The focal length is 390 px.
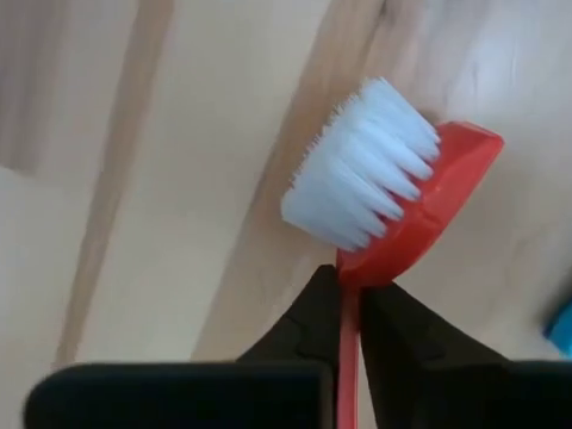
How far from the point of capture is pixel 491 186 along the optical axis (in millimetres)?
116

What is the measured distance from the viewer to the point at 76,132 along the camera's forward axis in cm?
12.2

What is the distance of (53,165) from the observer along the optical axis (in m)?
0.13

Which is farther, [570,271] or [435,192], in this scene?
[570,271]

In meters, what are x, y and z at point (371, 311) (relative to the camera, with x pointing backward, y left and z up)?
(-0.082, -0.018, -0.021)

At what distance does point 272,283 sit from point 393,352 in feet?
0.23

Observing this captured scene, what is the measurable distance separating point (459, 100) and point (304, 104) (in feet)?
0.15

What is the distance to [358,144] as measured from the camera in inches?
3.53

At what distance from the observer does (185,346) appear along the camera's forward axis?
5.70 inches

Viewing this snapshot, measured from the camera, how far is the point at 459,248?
12.4cm

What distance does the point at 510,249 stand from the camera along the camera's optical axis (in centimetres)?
12.2

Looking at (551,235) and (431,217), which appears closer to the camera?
(431,217)

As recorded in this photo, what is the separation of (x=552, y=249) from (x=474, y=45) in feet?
0.23

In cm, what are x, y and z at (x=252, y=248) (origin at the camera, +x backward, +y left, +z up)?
(-13.0, 1.1, -1.1)

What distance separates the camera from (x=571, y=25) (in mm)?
100

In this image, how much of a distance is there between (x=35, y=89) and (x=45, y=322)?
0.271 feet

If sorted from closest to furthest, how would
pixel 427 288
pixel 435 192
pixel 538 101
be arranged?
pixel 435 192, pixel 538 101, pixel 427 288

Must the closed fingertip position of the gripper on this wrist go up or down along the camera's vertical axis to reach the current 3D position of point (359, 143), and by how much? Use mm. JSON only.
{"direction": "up", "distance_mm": 36}

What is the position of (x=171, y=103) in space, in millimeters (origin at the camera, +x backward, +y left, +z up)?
(-116, 34, 33)

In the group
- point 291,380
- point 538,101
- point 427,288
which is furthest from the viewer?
point 427,288

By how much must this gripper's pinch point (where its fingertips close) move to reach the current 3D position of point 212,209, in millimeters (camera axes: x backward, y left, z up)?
(-18, 41, 21)

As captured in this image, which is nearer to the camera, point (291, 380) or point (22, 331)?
point (291, 380)

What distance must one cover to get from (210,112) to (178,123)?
0.01 m

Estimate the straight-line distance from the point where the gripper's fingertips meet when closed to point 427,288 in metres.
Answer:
0.04

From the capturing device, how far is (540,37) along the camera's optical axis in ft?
0.33

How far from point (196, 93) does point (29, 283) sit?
9.2 centimetres

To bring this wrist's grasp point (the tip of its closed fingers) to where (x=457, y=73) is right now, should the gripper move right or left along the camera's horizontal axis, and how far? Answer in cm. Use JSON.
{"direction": "right", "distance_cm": 3.1}
